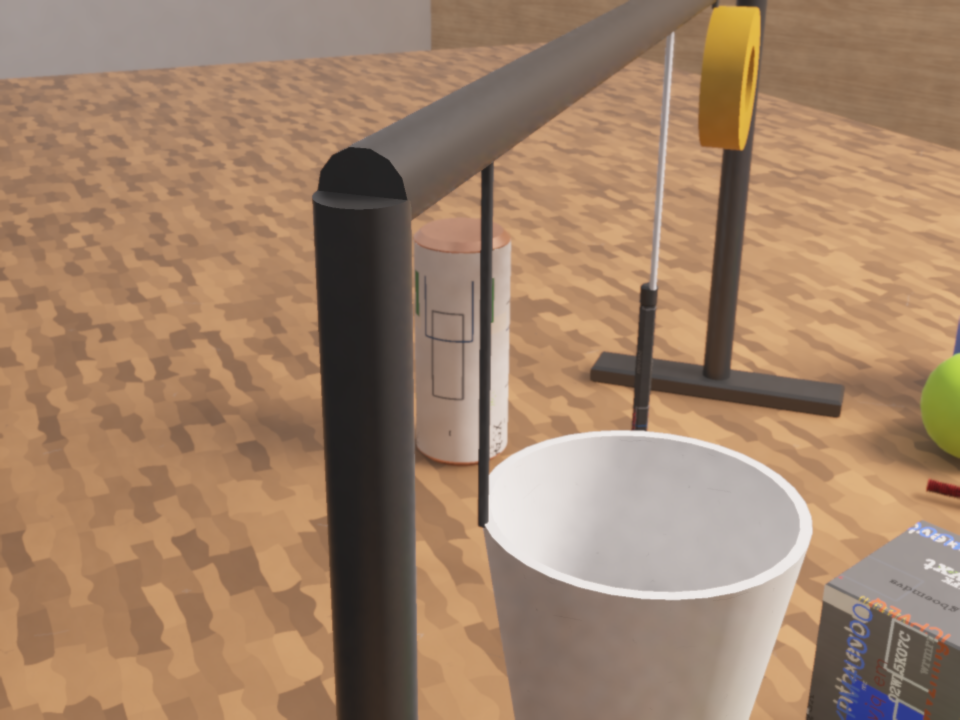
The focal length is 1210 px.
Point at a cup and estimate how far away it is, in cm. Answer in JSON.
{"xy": [647, 543], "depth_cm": 37.6}
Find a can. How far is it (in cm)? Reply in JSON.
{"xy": [458, 339], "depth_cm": 65.8}
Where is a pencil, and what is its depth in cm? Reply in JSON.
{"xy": [644, 357], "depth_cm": 52.8}
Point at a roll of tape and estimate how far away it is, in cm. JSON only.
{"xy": [728, 77], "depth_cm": 55.1}
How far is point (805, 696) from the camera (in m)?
0.511
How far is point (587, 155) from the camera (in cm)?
137.1
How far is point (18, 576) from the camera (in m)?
0.588
